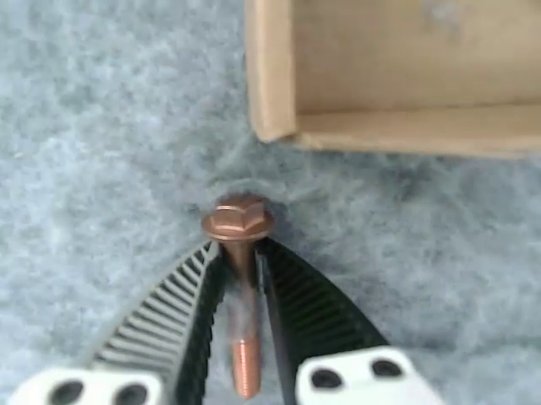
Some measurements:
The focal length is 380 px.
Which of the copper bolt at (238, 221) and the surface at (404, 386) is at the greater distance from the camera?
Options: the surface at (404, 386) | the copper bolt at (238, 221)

the copper bolt at (238, 221)

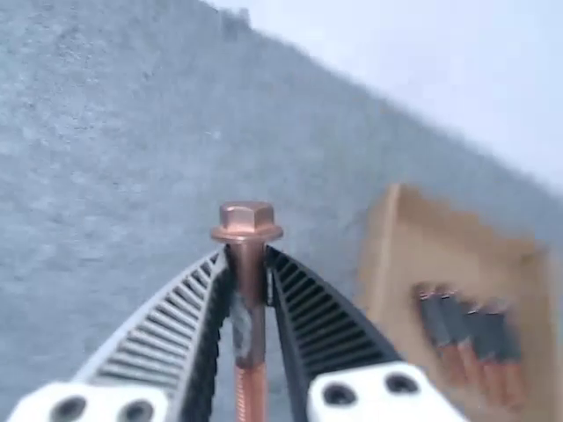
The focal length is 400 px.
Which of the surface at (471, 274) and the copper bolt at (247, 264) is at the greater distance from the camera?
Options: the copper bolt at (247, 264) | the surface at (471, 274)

the surface at (471, 274)

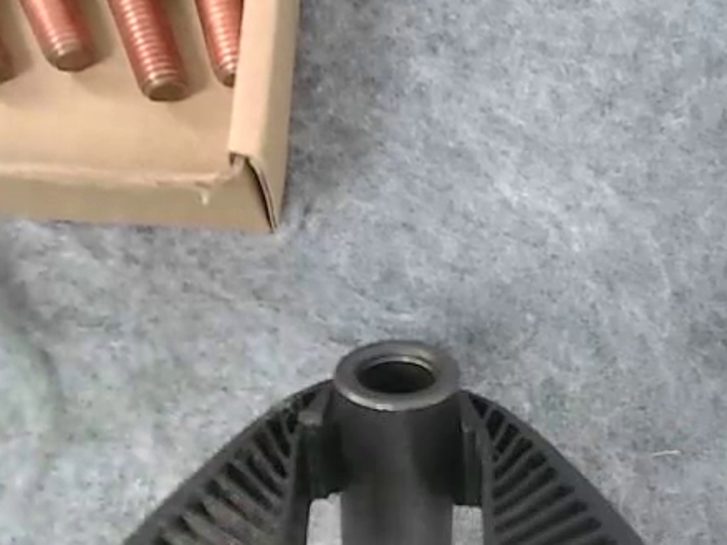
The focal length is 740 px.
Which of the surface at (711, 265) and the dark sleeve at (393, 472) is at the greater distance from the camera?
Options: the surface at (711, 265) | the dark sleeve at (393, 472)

the surface at (711, 265)

